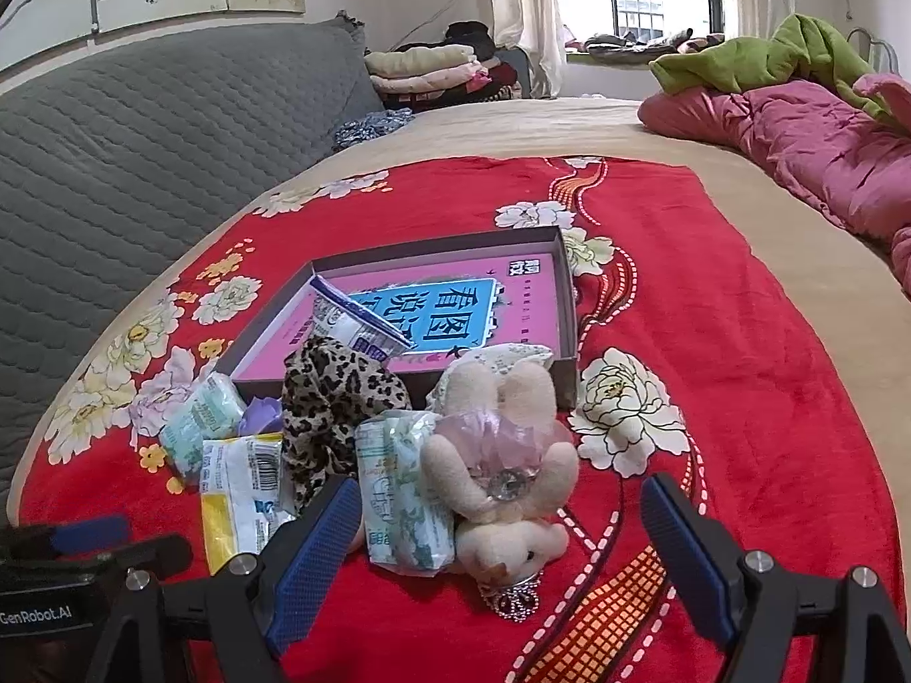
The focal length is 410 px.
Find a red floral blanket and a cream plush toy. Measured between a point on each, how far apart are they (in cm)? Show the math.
Red floral blanket: at (405, 673), depth ≈ 15.2 cm
Cream plush toy: at (498, 462), depth ≈ 17.1 cm
Gap across the image ≈ 11.5 cm
Depth gap = 17.1 - 15.2 = 1.9 cm
Total distance = sqrt(gap across the image^2 + depth gap^2) = sqrt(11.5^2 + 1.9^2) = 11.7 cm
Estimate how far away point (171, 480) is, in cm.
23.9
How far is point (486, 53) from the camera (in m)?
1.912
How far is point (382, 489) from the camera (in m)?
0.196
